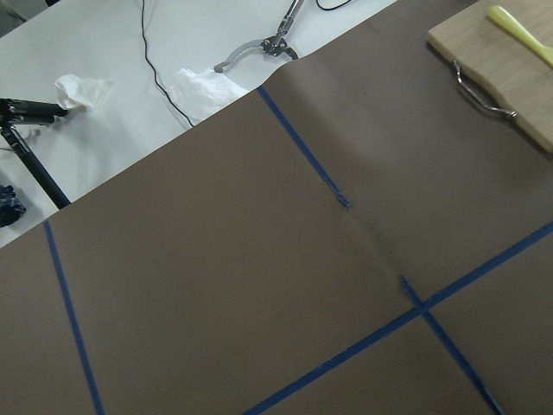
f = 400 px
[INFO] the spot at (544,94)/the spot at (162,73) closer to camera: the spot at (544,94)
[INFO] the spot at (82,168) distance from viewpoint: 0.793 meters
[INFO] measured distance the spot at (544,94) to the spot at (81,68): 0.893 meters
[INFO] shallower of the spot at (458,160) and the spot at (91,58): the spot at (458,160)
[INFO] distant one of the spot at (398,129), the spot at (81,68): the spot at (81,68)
